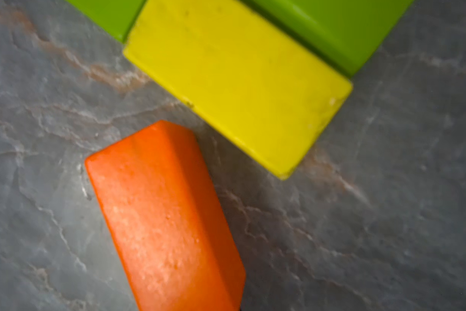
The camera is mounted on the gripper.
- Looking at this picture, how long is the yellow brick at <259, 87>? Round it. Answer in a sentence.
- Along its longest axis, the yellow brick at <259, 87> measures 0.06 m.
